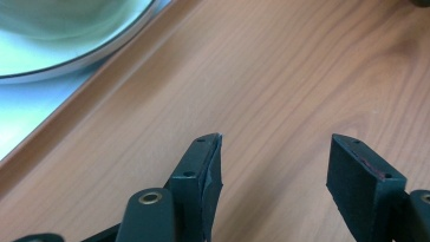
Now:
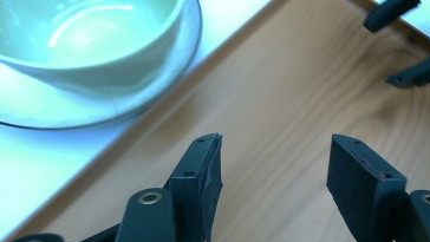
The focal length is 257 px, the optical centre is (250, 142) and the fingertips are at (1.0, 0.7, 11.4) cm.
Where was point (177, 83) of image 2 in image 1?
[148, 23]
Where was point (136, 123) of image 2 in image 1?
[100, 72]
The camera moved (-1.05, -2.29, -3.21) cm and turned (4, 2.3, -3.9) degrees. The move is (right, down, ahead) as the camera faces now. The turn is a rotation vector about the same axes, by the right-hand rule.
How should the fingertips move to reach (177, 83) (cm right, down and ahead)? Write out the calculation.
In image 1: (148, 23)
Lens distortion: small
Corrected for the turn = (148, 23) rotated by (-4, -2.3, 3.9) degrees = (147, 36)
Disparity in y = 36 - 83 = -47 px
Pixels from centre = 36 - 142 = -106 px
Depth = (focal length * move down - pixels from centre * move ahead) / disparity = (257 * (-2.29) - (-106) * (-3.21)) / (-47) = (-588.53 - 340.26) / (-47) = -928.79 / (-47) = 19.8 cm
Right of the camera = (x - centre x) * depth / focal length = (177 - 250) * 19.8 / 257 = -5.6 cm
Down from the camera = (y - centre y) * depth / focal length = (83 - 142) * 19.8 / 257 = -4.5 cm
From the fingertips = (right, down, depth) - fingertips = (-5.6, -4.5, 19.8) - (1.0, 0.7, 11.4) = (-6.6, -5.2, 8.4) cm
Between the fingers? no
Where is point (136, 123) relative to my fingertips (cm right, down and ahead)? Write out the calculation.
In image 1: (100, 72)
Lens distortion: small
Corrected for the turn = (100, 72) rotated by (-4, -2.3, 3.9) degrees = (93, 79)
Disparity in y = 79 - 123 = -44 px
Pixels from centre = 79 - 142 = -63 px
Depth = (focal length * move down - pixels from centre * move ahead) / disparity = (257 * (-2.29) - (-63) * (-3.21)) / (-44) = (-588.53 - 202.23) / (-44) = -790.76 / (-44) = 18.0 cm
Right of the camera = (x - centre x) * depth / focal length = (136 - 250) * 18.0 / 257 = -8.0 cm
Down from the camera = (y - centre y) * depth / focal length = (123 - 142) * 18.0 / 257 = -1.3 cm
From the fingertips = (right, down, depth) - fingertips = (-8.0, -1.3, 18.0) - (1.0, 0.7, 11.4) = (-9.0, -2.0, 6.6) cm
Between the fingers? no
